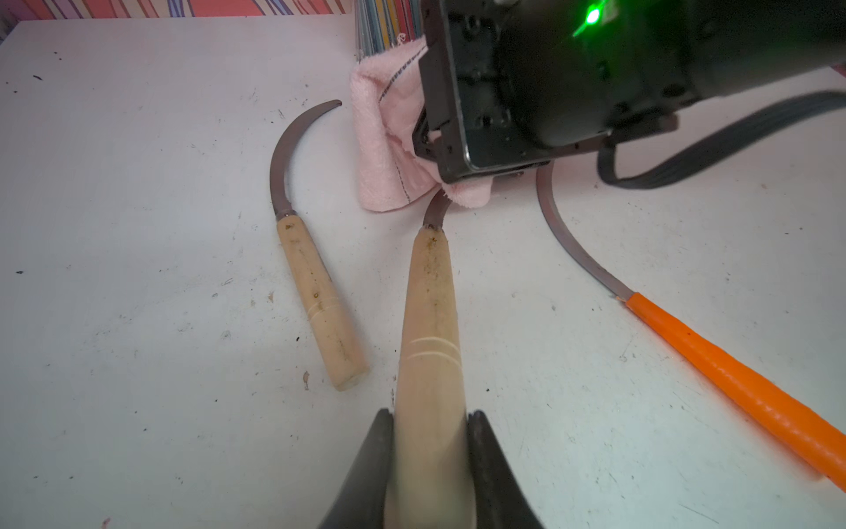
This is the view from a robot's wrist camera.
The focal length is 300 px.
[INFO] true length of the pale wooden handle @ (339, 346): 0.128 meters
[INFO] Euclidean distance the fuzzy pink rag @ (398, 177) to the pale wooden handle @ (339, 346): 0.126 meters
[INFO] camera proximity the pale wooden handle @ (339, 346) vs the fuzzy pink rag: The pale wooden handle
